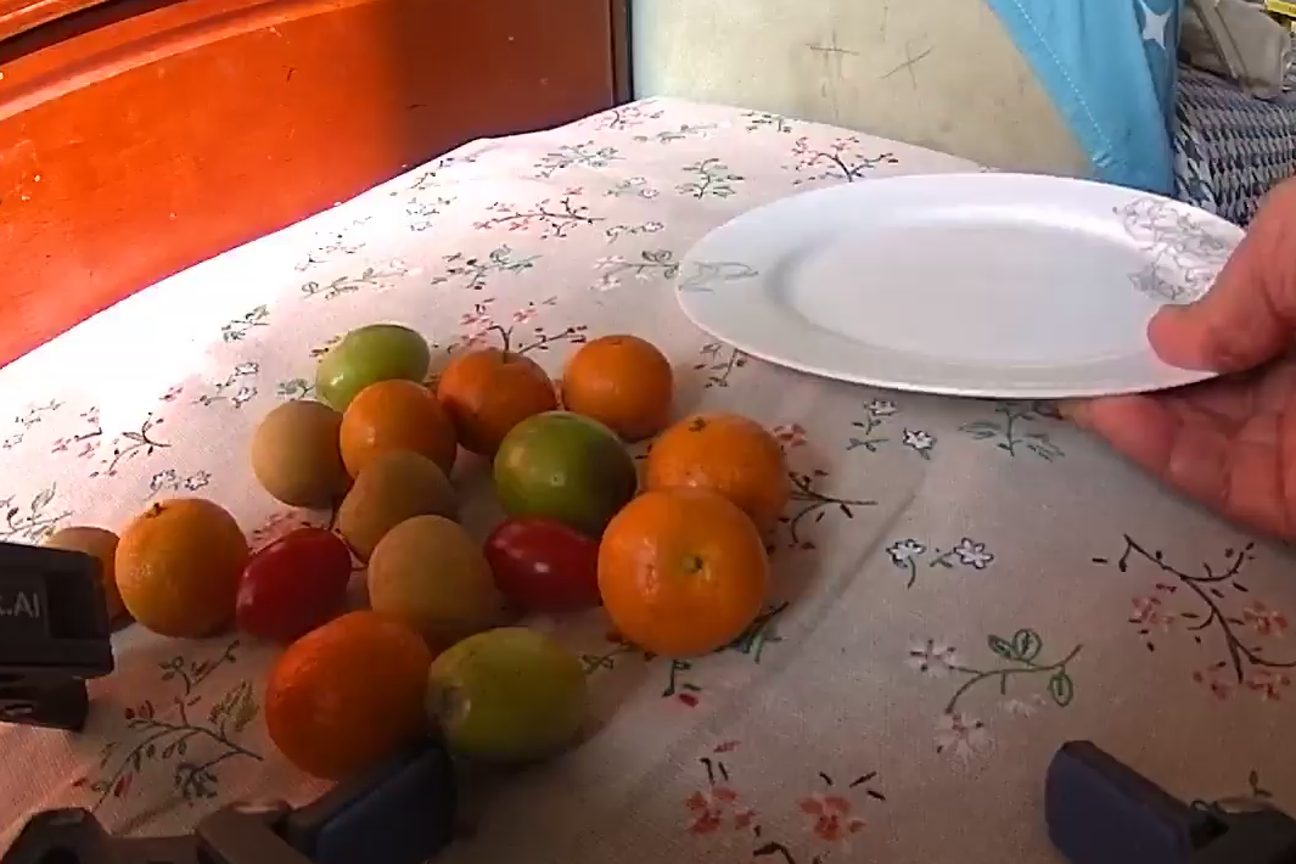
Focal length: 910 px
<question>Starting at the orange at <684, 562> in the picture, would you move down or up to reach the white plate at <954, 326>?</question>
<answer>up</answer>
<question>Consider the white plate at <954, 326>. Is the orange at <684, 562> to its right or its left in the image?</question>
<answer>left</answer>
<question>Pretend the robot grabs the green fruit at <508, 695> and brings it to the white plate at <954, 326>. Does the gripper carry it left or right in the frame?</question>
<answer>right</answer>
<question>Assess: is the green fruit at <508, 695> too wide for a finger spread of 3 in? Reply YES or NO.</question>
<answer>NO.</answer>
<question>Suppose the fingers open to 0.6 in. Is the orange at <684, 562> too wide to slip between them? Reply YES or NO.</question>
<answer>YES.</answer>
